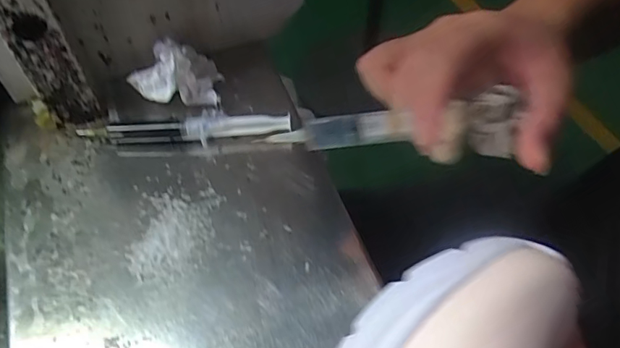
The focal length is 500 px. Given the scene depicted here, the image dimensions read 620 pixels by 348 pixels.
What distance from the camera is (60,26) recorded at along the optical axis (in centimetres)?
34.7

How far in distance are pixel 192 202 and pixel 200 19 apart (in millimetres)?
164

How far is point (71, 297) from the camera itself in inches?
12.85

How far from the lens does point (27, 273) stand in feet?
1.11

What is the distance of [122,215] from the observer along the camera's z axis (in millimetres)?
365

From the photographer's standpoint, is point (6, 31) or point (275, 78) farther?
point (275, 78)

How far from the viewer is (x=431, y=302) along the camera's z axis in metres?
0.20

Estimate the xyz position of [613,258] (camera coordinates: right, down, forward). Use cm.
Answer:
(17.3, 4.8, 28.7)

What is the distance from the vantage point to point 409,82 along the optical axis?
0.26 meters

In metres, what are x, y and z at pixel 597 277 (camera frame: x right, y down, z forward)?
(0.175, 0.063, 0.305)

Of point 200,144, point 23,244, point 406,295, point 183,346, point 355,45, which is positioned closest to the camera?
point 406,295

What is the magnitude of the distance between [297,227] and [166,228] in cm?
9.3

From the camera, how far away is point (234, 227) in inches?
14.04

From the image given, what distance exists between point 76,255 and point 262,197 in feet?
0.44

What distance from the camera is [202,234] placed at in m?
0.35

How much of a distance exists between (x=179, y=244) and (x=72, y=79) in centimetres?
15.5

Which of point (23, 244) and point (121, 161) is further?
point (121, 161)

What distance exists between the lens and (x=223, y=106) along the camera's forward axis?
0.42 metres

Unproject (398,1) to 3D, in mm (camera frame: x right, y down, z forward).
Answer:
(293, -575, 1668)

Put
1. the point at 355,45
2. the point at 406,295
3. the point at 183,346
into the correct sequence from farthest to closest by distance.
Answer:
the point at 355,45 > the point at 183,346 > the point at 406,295

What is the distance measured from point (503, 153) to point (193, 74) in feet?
0.82

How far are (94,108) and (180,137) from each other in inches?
3.07
